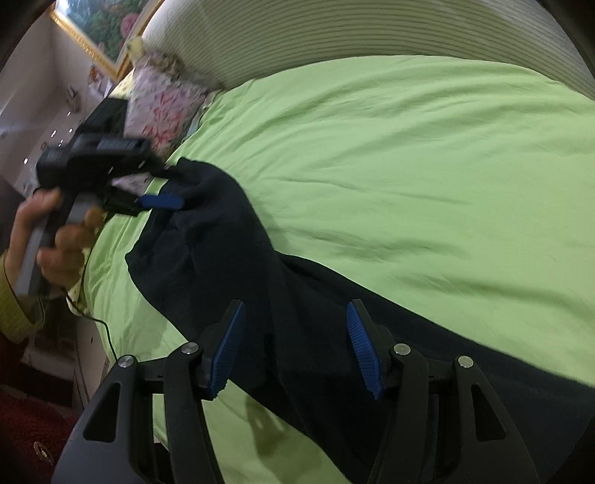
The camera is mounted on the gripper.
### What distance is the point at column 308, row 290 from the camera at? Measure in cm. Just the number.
18.3

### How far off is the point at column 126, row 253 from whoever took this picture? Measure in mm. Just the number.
398

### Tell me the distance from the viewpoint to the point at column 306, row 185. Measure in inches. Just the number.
9.5

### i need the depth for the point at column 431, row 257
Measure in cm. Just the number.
16.0

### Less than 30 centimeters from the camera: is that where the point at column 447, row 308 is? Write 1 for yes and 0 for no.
1

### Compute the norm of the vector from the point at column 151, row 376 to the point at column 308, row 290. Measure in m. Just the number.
0.137

